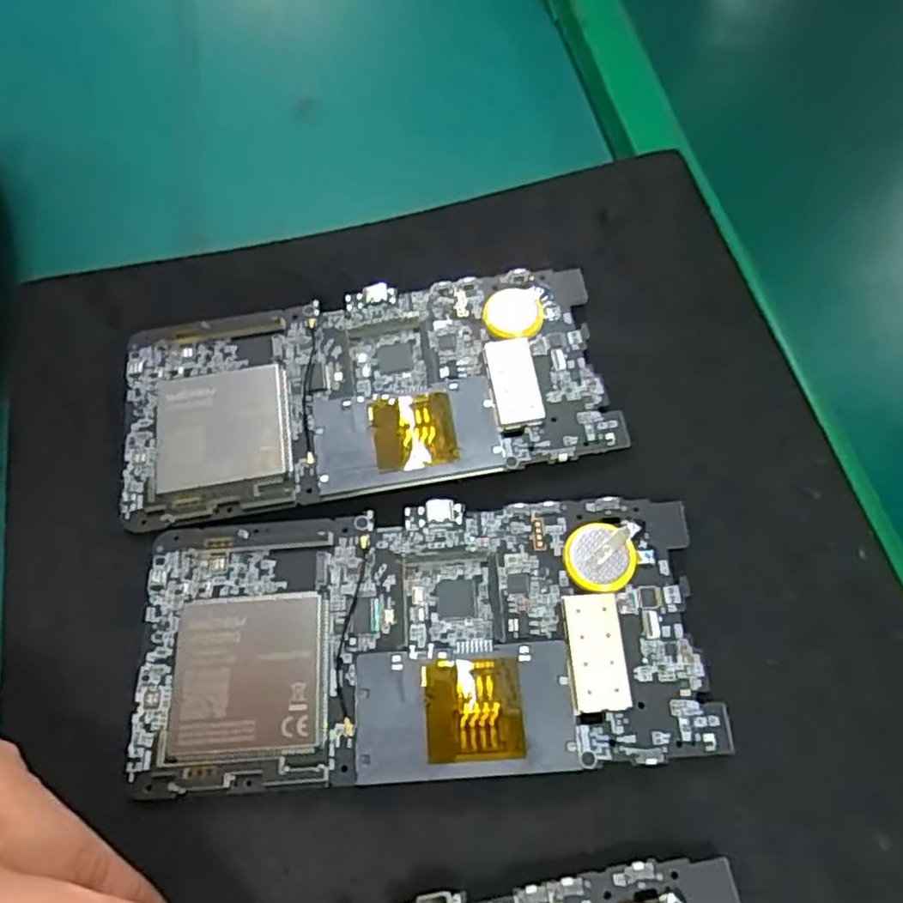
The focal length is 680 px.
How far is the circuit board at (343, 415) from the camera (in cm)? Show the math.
Edge pixels: (121, 457), (600, 377)
Actual span ≈ 15.6 cm
Span in the image = sqrt((600 - 121)^2 + (457 - 377)^2) = 486 px
Distance = focal length * actual span / span in the image = 680 * 15.6 / 486 = 21.8 cm
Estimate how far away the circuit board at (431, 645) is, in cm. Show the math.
Edge pixels: (127, 745), (727, 706)
Actual span ≈ 16.6 cm
Span in the image = sqrt((727 - 127)^2 + (745 - 706)^2) = 601 px
Distance = focal length * actual span / span in the image = 680 * 16.6 / 601 = 18.8 cm
